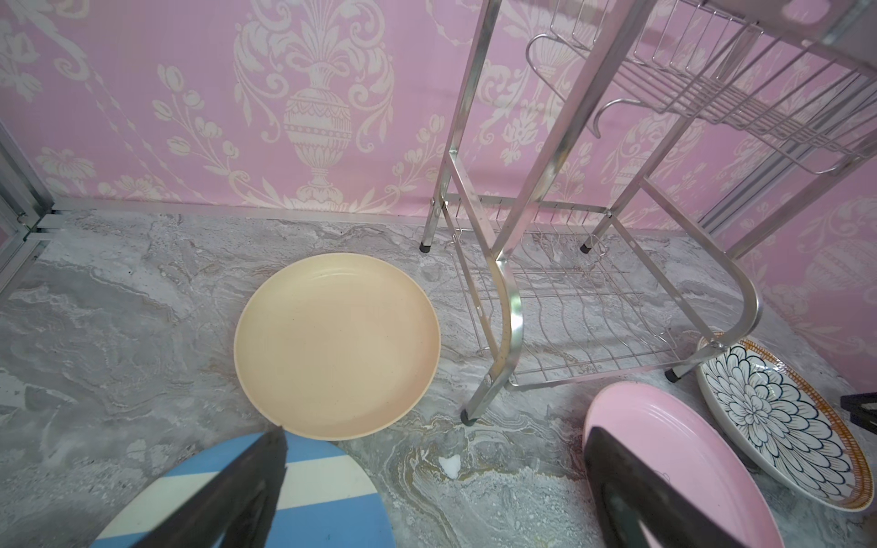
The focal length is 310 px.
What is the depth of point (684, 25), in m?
0.407
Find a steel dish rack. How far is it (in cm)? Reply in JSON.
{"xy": [683, 55], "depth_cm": 43.7}
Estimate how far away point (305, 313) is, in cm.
33.7
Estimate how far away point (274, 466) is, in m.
0.086
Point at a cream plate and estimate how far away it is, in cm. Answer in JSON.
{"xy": [336, 337], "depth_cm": 32.9}
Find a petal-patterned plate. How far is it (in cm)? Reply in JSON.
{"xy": [774, 415], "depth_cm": 43.3}
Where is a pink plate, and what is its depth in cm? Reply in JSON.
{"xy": [650, 421], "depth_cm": 36.8}
